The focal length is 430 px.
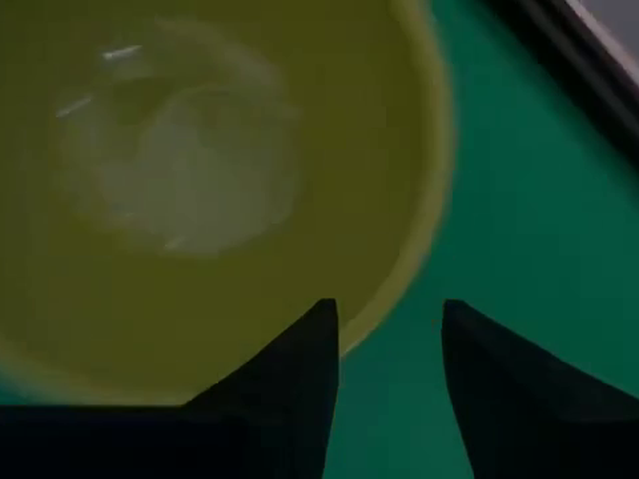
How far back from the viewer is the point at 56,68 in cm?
17.2

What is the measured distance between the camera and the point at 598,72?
213 mm

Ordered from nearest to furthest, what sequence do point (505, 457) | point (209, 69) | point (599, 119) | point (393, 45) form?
point (505, 457)
point (393, 45)
point (209, 69)
point (599, 119)

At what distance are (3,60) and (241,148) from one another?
89mm

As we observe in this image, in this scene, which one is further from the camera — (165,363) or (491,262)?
(491,262)

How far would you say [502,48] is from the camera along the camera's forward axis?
0.226m

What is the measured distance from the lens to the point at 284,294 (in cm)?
18.3

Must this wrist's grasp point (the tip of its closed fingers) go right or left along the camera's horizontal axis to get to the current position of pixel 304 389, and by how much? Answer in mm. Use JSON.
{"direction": "left", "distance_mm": 20}

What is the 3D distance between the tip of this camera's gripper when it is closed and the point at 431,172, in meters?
0.059

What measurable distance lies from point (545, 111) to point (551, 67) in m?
0.024

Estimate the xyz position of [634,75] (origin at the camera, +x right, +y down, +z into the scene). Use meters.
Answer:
(0.165, -0.086, 0.215)

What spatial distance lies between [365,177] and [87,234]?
11.8 centimetres

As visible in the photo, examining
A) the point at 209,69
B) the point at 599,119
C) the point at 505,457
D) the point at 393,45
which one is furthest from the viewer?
the point at 599,119

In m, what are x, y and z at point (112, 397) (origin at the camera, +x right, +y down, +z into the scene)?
(-0.068, 0.052, 0.145)

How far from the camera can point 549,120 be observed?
0.227 m

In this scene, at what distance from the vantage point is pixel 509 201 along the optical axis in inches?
8.97

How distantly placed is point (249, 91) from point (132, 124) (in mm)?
52

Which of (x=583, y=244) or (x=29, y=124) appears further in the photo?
(x=583, y=244)

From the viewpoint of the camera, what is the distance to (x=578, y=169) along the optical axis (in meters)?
0.227

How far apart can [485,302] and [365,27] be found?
0.496ft

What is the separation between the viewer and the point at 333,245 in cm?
18.1

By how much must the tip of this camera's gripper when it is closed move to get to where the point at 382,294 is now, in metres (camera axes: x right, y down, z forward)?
(0.004, 0.000, 0.039)

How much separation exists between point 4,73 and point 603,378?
0.313m

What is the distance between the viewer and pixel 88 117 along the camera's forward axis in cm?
18.6

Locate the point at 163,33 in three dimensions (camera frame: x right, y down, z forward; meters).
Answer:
(-0.063, -0.083, 0.178)

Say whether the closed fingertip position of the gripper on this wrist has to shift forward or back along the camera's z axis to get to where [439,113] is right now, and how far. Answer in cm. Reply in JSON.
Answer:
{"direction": "forward", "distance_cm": 3.5}

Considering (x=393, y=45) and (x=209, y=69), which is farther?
(x=209, y=69)
